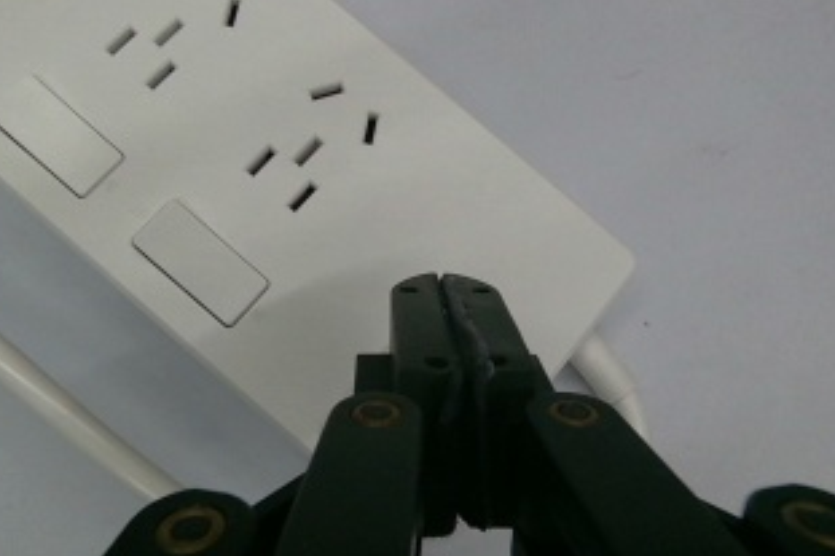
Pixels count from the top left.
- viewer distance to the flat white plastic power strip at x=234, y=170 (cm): 13.3
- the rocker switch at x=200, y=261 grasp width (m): 0.014
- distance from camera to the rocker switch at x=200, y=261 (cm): 12.9
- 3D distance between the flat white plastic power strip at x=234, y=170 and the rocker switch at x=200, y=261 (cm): 2.3
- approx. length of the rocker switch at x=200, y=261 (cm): 2.9
